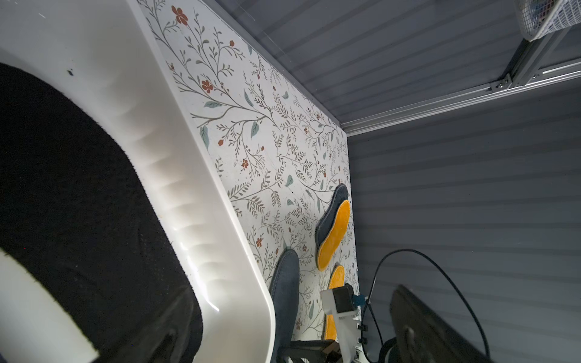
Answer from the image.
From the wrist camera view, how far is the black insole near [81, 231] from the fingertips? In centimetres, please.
around 14.5 cm
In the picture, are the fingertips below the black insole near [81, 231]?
yes
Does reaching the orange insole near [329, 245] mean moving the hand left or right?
right
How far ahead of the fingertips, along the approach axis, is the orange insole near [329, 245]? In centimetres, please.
around 31.4 cm
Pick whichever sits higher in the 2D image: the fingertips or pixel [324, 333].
the fingertips
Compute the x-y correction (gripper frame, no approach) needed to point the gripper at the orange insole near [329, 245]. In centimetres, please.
9.7 cm to the right; 26.4 cm down
